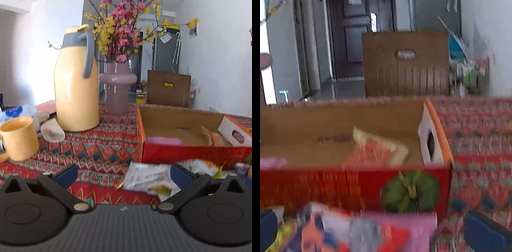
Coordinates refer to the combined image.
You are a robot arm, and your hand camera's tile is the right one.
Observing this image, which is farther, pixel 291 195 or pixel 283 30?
pixel 283 30

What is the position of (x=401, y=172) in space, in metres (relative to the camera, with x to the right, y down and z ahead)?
(0.014, 0.042, 0.254)

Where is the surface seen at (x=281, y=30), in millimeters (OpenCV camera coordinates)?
(-1166, -1097, 2939)

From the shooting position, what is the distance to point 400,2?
14.124 ft

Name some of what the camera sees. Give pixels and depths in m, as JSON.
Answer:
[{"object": "shallow cardboard box", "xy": [313, 183], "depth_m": 0.259}, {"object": "matte pink packet", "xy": [407, 246], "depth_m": 0.219}, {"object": "crinkled orange-and-tan packet", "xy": [376, 150], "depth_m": 0.395}]

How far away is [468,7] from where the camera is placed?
2.450m

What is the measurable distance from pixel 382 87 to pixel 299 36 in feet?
8.904

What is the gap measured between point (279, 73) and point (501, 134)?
2830 millimetres

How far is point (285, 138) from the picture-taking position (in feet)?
1.588

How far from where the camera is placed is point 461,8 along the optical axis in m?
2.748

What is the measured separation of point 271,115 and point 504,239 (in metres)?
0.456

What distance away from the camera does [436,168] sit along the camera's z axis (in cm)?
25.3

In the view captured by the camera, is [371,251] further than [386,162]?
No

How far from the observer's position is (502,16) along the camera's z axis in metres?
1.585

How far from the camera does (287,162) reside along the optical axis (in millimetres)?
415

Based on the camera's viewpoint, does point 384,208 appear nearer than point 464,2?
Yes

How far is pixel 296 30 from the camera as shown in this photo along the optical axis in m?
3.378

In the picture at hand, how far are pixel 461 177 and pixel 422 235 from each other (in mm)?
145
